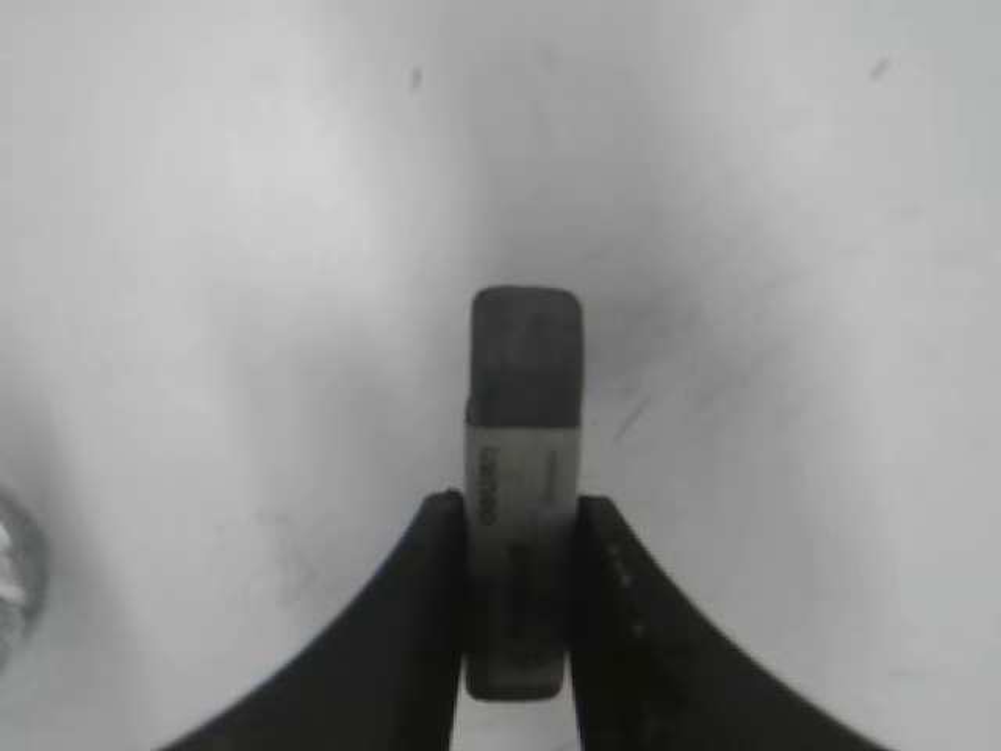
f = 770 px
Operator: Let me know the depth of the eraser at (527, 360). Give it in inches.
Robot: Roughly 4 inches from the viewpoint.
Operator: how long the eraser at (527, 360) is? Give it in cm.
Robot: It comes to about 6 centimeters.
